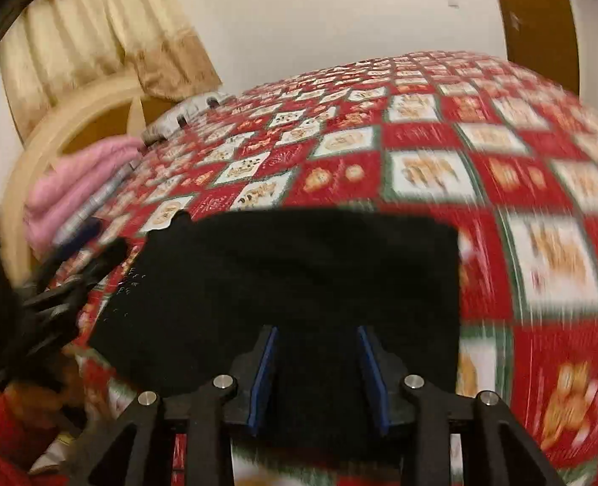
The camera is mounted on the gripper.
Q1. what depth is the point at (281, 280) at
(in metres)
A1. Around 0.161 metres

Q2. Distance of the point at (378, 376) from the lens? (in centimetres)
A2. Around 7.3 centimetres

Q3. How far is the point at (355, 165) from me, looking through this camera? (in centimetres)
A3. Around 26.0 centimetres

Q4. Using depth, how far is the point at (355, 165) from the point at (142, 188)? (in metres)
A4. Around 0.542 metres

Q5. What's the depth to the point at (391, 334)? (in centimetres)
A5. Around 11.8 centimetres

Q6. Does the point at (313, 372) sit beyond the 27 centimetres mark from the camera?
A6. Nope

